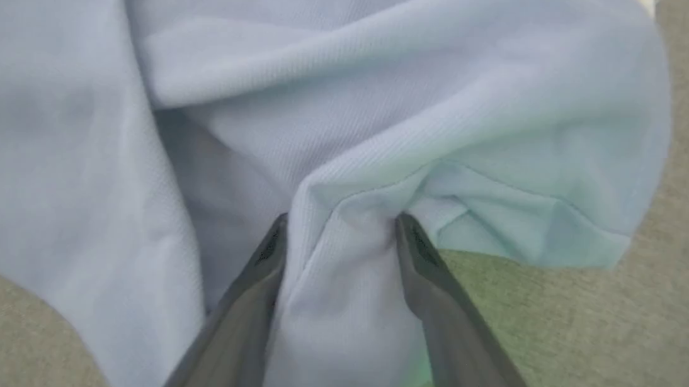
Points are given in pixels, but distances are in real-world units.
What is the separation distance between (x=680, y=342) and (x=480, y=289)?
0.067 m

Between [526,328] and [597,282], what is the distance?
0.028 metres

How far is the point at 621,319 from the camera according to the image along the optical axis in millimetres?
93

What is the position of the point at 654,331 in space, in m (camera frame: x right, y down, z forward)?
(0.100, 0.045, 0.092)

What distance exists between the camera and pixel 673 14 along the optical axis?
0.106 m

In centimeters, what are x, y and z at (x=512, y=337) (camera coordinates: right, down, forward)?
(5.4, 4.6, 9.5)

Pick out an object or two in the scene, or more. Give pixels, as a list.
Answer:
- garment (385, 83)

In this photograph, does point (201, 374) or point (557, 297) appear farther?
point (557, 297)

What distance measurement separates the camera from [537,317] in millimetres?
95

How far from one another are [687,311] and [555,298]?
4.4cm

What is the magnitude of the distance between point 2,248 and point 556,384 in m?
0.193

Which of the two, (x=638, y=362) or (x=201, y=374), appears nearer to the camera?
(x=201, y=374)

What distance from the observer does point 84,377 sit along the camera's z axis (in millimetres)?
102

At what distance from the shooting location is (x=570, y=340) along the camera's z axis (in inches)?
3.69

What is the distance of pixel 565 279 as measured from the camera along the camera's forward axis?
0.097 m

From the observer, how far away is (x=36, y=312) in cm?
10.3

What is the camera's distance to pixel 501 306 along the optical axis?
97mm
